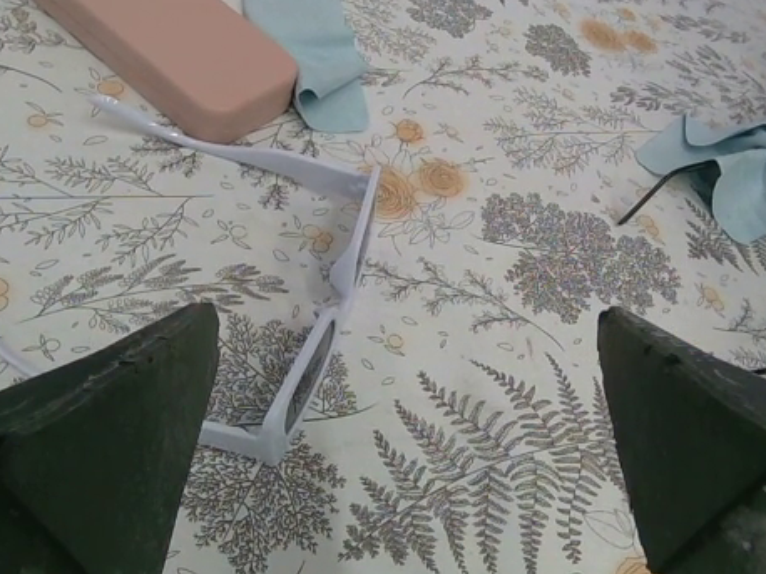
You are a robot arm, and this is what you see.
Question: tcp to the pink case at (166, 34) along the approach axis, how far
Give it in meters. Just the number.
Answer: 0.224

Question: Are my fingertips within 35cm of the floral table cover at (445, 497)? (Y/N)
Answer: Y

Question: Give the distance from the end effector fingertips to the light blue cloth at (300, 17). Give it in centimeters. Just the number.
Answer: 33.6

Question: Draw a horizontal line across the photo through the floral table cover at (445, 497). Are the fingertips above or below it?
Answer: above

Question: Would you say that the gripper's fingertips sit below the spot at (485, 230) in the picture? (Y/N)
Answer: Y

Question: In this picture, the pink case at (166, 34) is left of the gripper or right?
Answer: left

